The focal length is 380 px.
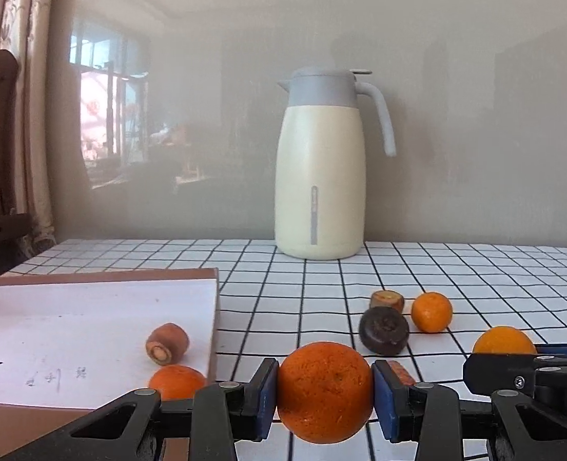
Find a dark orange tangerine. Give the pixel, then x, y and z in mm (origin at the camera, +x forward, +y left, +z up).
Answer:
(325, 391), at (122, -14, -55)

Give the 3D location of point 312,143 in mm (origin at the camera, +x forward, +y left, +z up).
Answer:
(509, -37, 117)

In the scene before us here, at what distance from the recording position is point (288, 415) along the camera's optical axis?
12.5 centimetres

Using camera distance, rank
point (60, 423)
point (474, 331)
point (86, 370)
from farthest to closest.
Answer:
1. point (474, 331)
2. point (86, 370)
3. point (60, 423)

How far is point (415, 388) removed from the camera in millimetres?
95

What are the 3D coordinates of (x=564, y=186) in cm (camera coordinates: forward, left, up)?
(60.5, -54.4, 10.4)

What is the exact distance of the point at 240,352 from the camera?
0.31 metres

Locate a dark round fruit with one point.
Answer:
(384, 330)

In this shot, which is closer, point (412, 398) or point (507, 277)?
point (412, 398)

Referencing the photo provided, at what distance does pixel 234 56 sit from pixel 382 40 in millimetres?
256

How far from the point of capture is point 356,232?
0.55 metres

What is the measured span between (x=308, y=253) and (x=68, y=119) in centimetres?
56.2

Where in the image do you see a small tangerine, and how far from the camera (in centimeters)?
[431,312], 31.7 centimeters

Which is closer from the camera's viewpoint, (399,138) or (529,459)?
(529,459)

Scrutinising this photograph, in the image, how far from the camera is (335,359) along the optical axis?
13.2 cm

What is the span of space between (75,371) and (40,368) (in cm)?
3.7

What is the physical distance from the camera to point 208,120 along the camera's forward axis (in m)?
0.65

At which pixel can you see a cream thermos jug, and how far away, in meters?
(319, 168), 0.512 meters

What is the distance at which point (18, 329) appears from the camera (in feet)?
1.05

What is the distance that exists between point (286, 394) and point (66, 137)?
75.6 cm

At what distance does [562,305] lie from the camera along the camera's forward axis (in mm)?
364

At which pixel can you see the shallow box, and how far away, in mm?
(69,311), 355 mm

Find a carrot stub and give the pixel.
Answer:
[386,300]
